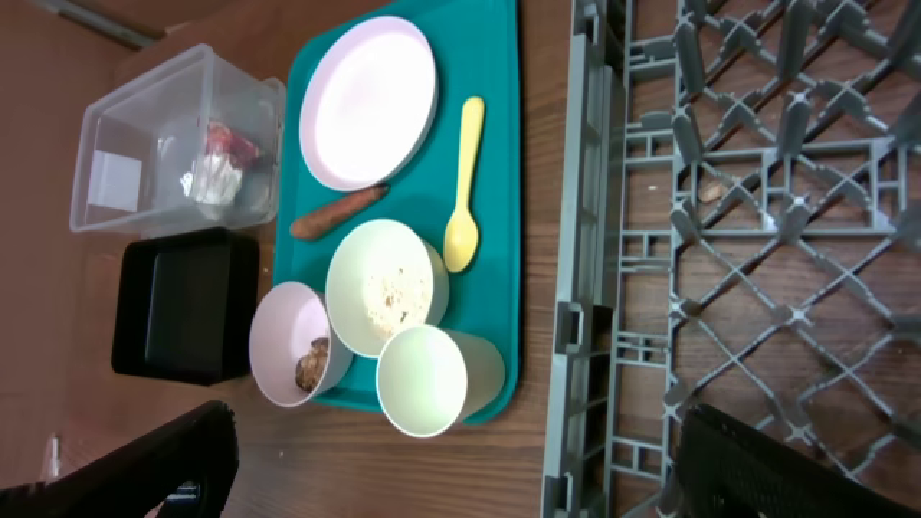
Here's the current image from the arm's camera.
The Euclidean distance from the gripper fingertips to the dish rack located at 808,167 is twenty-nine centimetres.
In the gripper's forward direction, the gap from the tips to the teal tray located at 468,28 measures forty-two centimetres.
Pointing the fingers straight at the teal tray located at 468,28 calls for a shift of one centimetre to the right and nine centimetres up.
